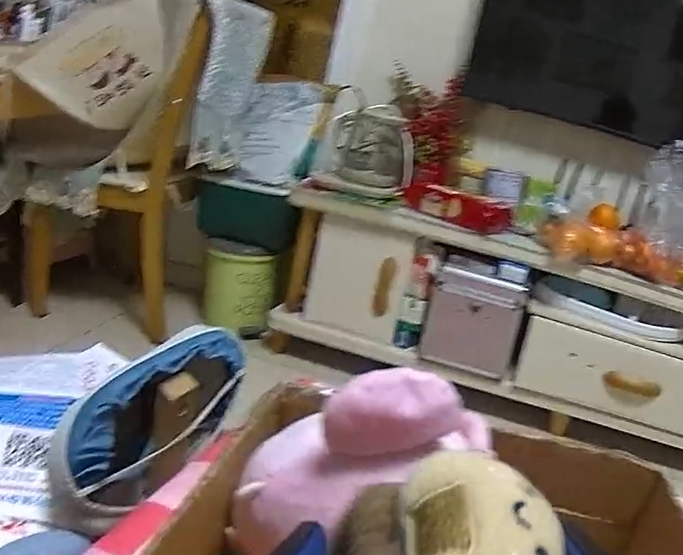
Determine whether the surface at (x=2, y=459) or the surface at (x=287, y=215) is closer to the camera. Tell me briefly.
Should be the surface at (x=2, y=459).

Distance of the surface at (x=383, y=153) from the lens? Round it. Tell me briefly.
1.4 m from the camera.

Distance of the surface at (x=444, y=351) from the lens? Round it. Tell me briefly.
1.3 m.

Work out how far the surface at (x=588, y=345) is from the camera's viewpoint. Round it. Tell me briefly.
Roughly 1.2 m from the viewpoint.

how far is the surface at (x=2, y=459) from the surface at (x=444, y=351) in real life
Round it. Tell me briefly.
~1.0 m

